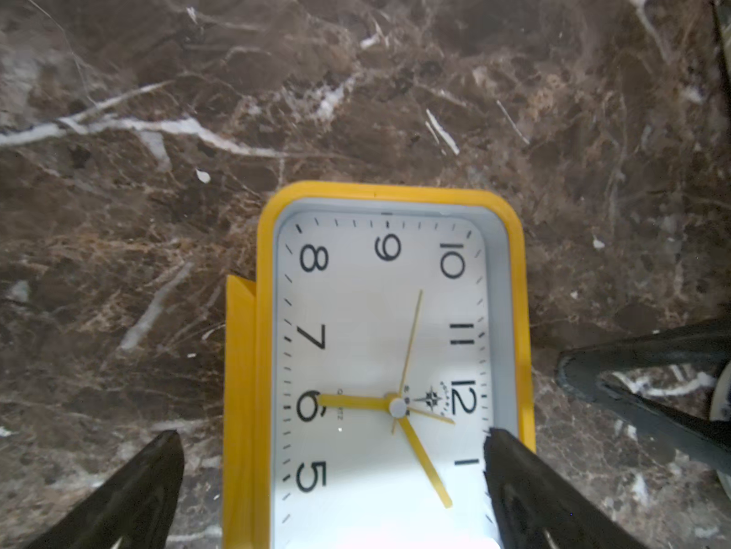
Prompt: I need to know whether the yellow rectangular clock is less than 1 centimetre from the hand's fingertips.
Response: No.

